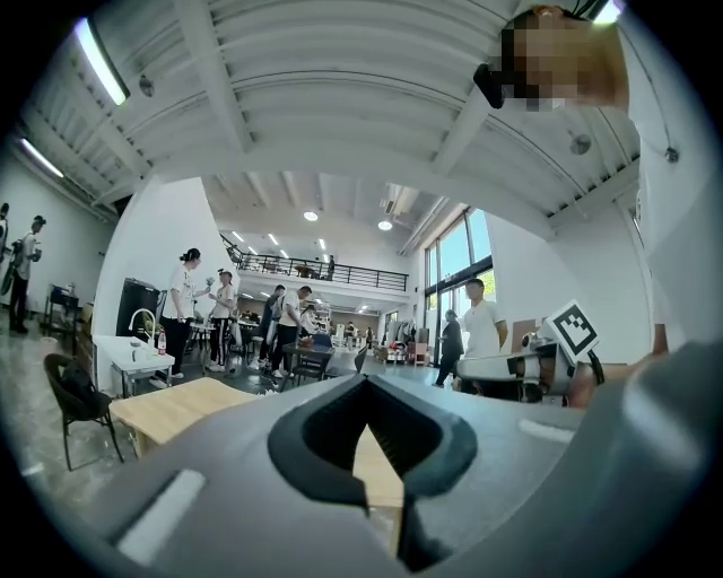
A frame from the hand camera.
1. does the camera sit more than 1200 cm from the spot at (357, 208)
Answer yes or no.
no
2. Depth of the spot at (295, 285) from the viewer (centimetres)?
about 649.3 cm
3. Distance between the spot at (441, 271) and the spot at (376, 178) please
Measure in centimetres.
about 457.2 cm
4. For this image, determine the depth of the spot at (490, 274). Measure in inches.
about 126.1 in
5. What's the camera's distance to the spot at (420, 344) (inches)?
about 195.2 in
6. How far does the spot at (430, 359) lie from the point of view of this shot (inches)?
about 194.9 in
